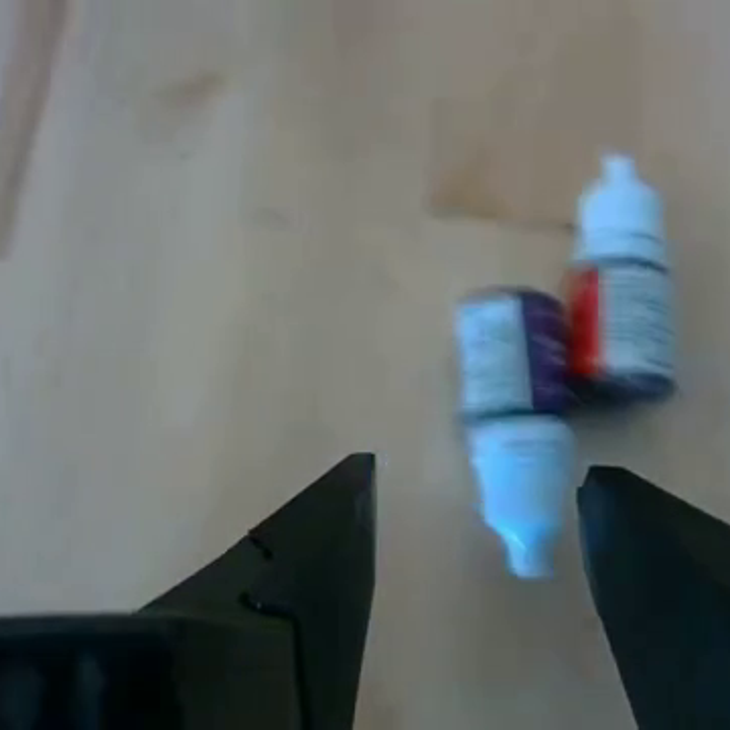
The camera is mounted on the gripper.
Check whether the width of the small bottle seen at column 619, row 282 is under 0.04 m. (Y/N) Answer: Y
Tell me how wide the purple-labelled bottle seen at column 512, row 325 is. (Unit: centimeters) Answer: The physical width of the purple-labelled bottle seen at column 512, row 325 comes out to 1.8 cm.
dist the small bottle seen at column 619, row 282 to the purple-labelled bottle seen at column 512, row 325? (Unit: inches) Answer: distance from the small bottle seen at column 619, row 282 to the purple-labelled bottle seen at column 512, row 325 is roughly 0.8 in
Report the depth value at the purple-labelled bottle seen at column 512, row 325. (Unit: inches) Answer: The purple-labelled bottle seen at column 512, row 325 sits 4.5 in from the camera.
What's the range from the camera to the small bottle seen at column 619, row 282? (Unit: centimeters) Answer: Relative to the camera, the small bottle seen at column 619, row 282 sits at a depth of 11.5 cm.
